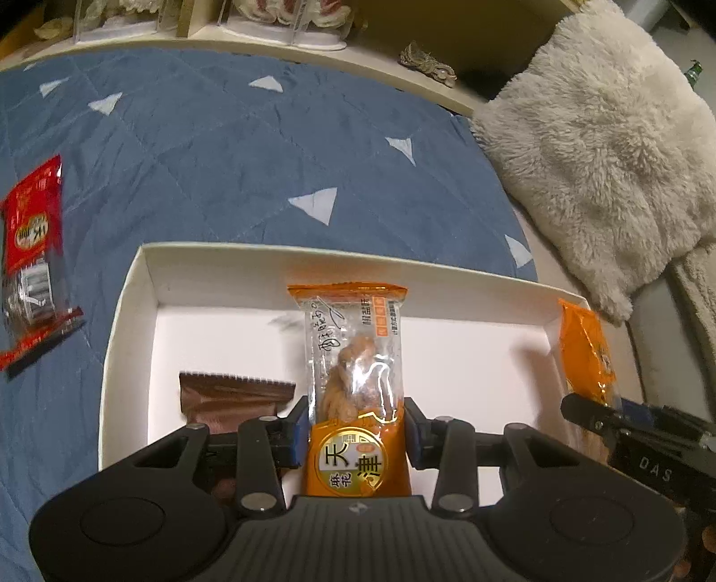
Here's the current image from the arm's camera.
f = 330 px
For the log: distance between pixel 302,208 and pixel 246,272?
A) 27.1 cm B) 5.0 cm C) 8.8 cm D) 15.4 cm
C) 8.8 cm
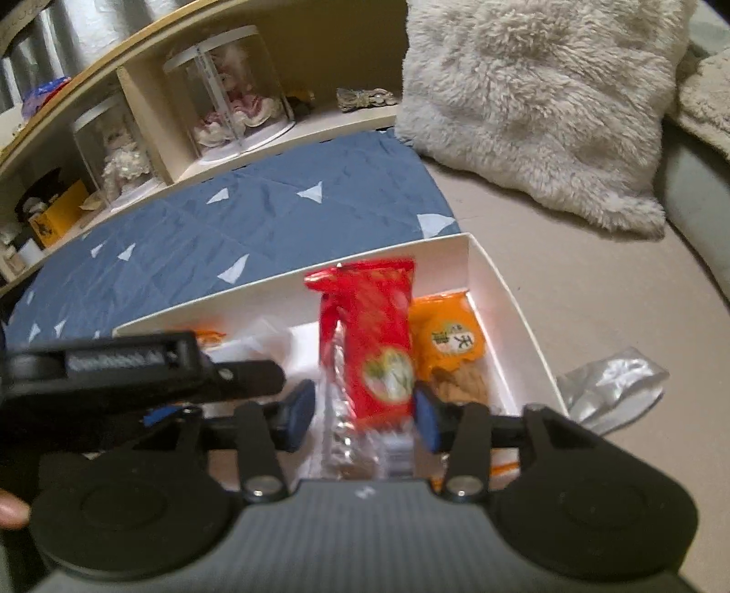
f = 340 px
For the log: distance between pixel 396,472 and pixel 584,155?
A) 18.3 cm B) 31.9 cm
B) 31.9 cm
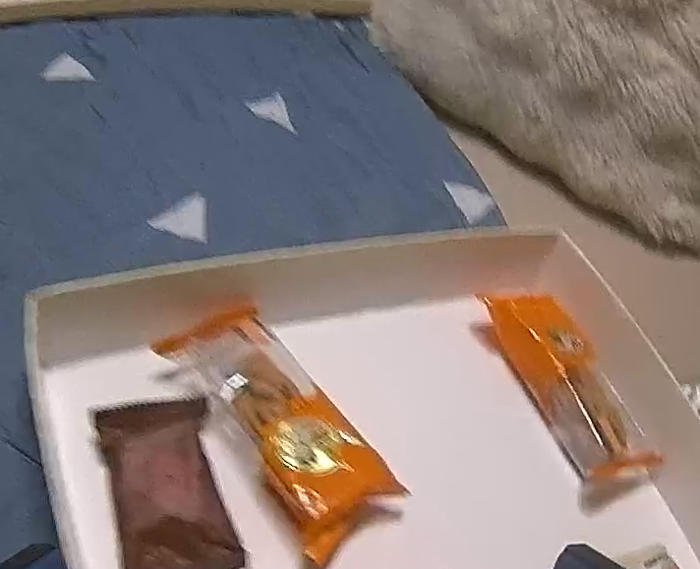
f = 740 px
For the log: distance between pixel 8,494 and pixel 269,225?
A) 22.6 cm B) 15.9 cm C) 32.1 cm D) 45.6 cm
A) 22.6 cm
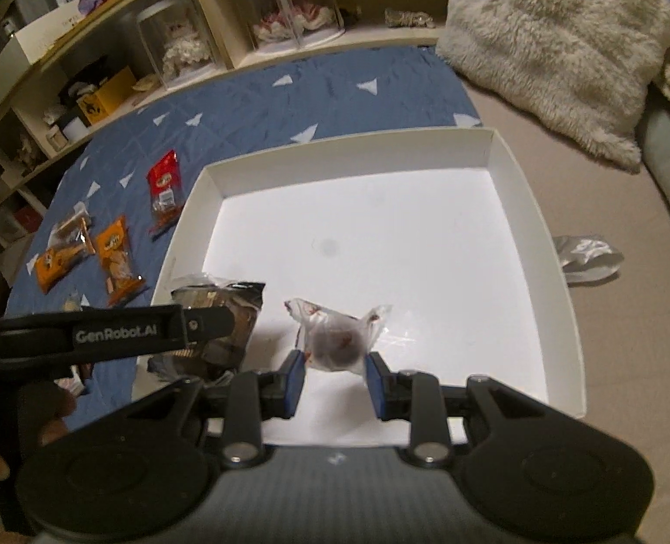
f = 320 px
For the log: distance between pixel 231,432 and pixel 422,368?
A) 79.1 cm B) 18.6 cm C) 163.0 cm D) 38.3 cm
B) 18.6 cm
